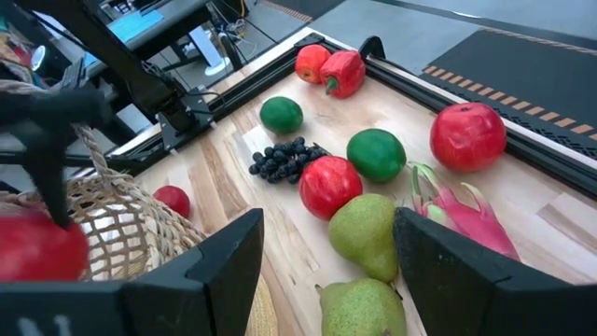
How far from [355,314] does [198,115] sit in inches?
22.57

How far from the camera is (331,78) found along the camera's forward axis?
21.65 inches

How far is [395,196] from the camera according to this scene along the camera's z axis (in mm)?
395

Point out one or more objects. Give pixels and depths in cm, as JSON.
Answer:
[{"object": "produce", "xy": [328, 183], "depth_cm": 36.3}]

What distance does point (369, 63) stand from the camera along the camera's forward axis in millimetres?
587

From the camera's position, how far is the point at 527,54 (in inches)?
65.06

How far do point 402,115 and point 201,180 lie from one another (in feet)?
1.26

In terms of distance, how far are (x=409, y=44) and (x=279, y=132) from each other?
6.600 feet

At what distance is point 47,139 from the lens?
0.689ft

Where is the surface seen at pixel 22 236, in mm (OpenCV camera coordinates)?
(-205, 49, 220)

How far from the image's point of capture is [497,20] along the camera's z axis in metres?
1.97

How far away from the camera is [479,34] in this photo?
1.94 metres

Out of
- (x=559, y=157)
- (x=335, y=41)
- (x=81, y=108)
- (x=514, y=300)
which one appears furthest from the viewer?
(x=335, y=41)

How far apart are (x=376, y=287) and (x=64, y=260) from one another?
10.14 inches

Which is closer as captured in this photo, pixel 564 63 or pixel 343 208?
pixel 343 208

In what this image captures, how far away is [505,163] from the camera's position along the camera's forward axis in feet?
1.20

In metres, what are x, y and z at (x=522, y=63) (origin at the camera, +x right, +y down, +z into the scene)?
(1.195, -0.580, 1.624)
